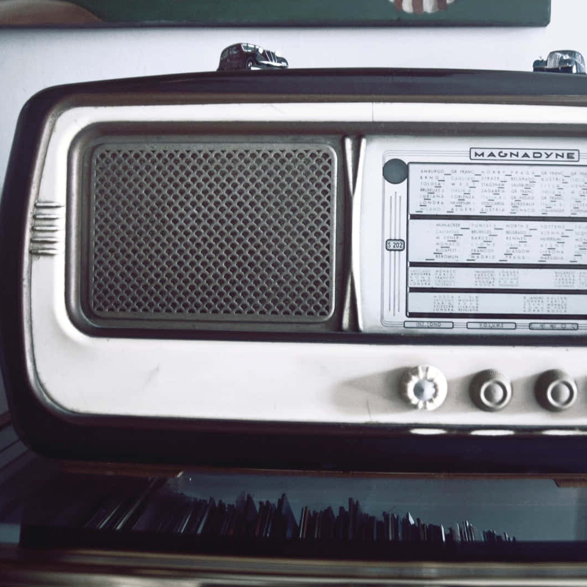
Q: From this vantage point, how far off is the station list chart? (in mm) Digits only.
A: 435
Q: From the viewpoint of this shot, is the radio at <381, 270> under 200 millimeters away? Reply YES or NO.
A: NO
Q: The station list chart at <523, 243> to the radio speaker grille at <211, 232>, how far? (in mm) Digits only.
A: 210
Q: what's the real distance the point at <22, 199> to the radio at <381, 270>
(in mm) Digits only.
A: 242
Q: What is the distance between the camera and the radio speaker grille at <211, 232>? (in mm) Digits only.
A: 438
